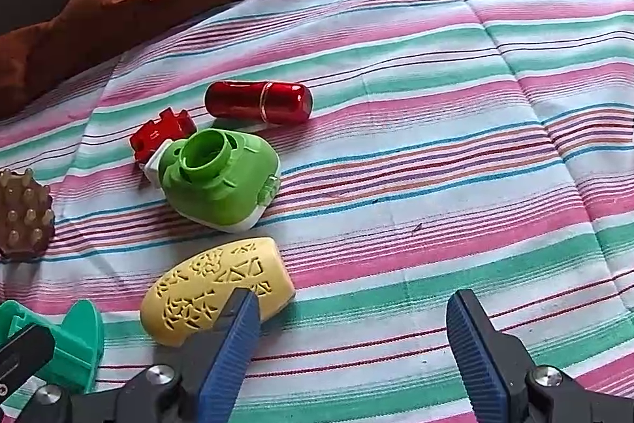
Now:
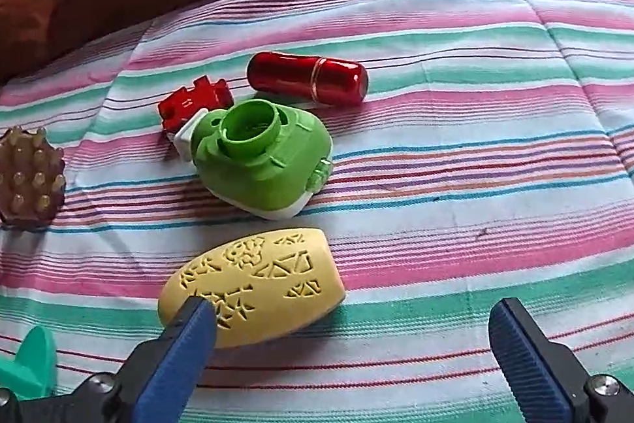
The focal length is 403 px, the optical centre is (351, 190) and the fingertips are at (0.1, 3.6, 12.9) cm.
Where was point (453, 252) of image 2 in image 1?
[392, 247]
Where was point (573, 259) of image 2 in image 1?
[506, 244]
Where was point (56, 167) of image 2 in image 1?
[44, 203]
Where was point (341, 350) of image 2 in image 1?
[295, 341]
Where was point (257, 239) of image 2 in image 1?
[217, 251]
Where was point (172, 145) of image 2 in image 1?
[143, 174]
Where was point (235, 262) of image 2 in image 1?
[199, 271]
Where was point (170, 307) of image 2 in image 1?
[150, 316]
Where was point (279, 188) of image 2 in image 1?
[232, 205]
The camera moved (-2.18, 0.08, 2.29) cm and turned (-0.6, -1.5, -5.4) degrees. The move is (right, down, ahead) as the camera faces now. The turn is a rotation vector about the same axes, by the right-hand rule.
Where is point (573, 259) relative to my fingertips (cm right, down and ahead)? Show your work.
Same point in image 1: (506, 244)
Lens distortion: too large to triangulate
Depth ~ 15.4 cm
Right of the camera ~ 9.6 cm
Down from the camera ~ 3.0 cm
Offset = (right, down, depth) - fingertips = (9.6, 3.0, 15.4) - (0.1, 3.6, 12.9) = (9.5, -0.6, 2.5) cm
Between the fingers? no
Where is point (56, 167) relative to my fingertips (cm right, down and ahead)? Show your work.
Same point in image 1: (44, 203)
Lens distortion: too large to triangulate
Depth ~ 19.8 cm
Right of the camera ~ -18.1 cm
Down from the camera ~ -1.4 cm
Offset = (right, down, depth) - fingertips = (-18.1, -1.4, 19.8) - (0.1, 3.6, 12.9) = (-18.2, -5.0, 6.9) cm
Between the fingers? no
